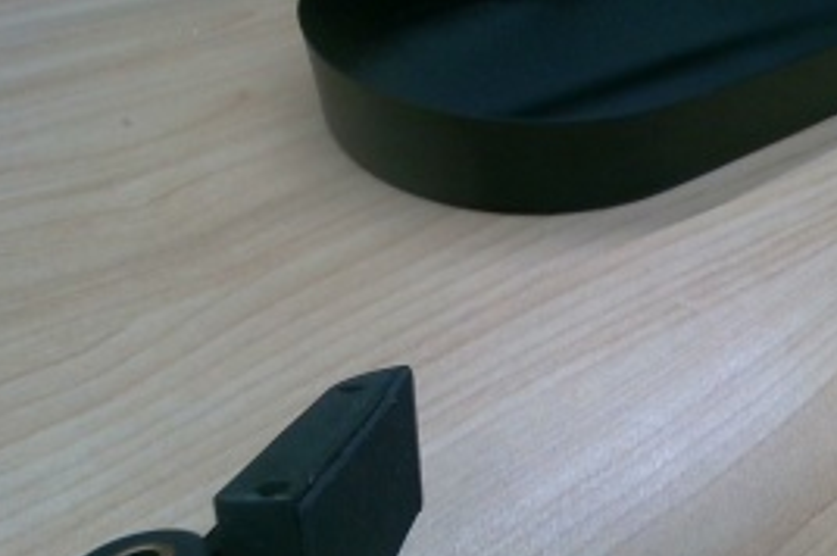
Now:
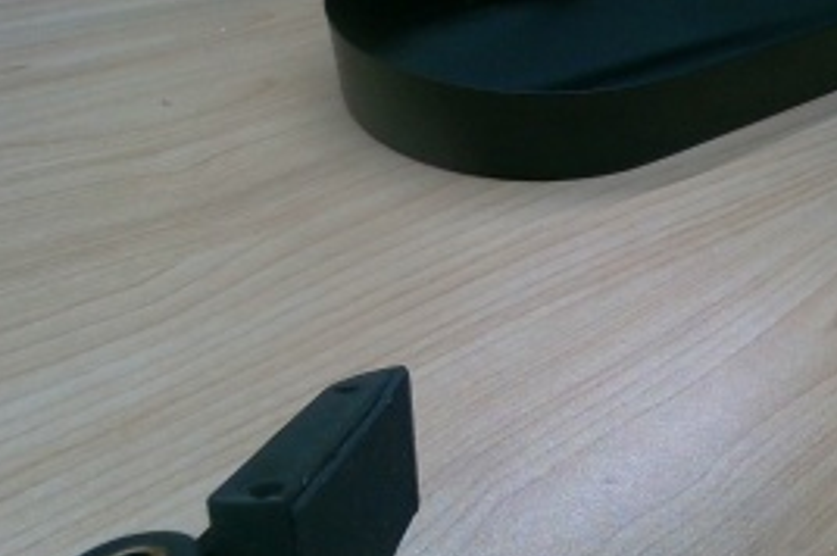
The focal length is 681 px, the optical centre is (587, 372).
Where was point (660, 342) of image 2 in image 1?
[680, 421]
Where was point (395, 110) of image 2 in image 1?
[377, 137]
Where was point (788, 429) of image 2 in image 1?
[831, 537]
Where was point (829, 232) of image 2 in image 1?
out of view
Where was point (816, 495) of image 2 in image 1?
out of view
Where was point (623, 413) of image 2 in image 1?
[636, 517]
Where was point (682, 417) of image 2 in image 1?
[706, 521]
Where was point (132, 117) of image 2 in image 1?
[89, 140]
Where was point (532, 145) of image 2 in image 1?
[534, 176]
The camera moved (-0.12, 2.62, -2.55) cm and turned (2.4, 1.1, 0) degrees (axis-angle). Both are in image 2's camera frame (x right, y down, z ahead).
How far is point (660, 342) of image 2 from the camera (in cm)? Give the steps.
Same point in image 1: (680, 421)
Lens distortion: small
Without the rotation = (680, 421) rotated by (-2.4, -1.1, 0) degrees = (667, 450)
Parallax in y = 450 - 342 = 108 px
Pixels from centre = 450 - 372 = 78 px
Depth = (focal length * move down - pixels from centre * move ahead) / parallax = (681 * 2.62 - 78 * (-2.55)) / 108 = (1784.22 - (-198.9)) / 108 = 1983.12 / 108 = 18.4 cm
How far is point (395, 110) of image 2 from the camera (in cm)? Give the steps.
Same point in image 1: (377, 137)
Lens distortion: small
Without the rotation = (377, 137) rotated by (-2.4, -1.1, 0) degrees = (366, 167)
Parallax in y = 167 - 110 = 57 px
Pixels from centre = 167 - 372 = -205 px
Depth = (focal length * move down - pixels from centre * move ahead) / parallax = (681 * 2.62 - (-205) * (-2.55)) / 57 = (1784.22 - 522.75) / 57 = 1261.47 / 57 = 22.1 cm
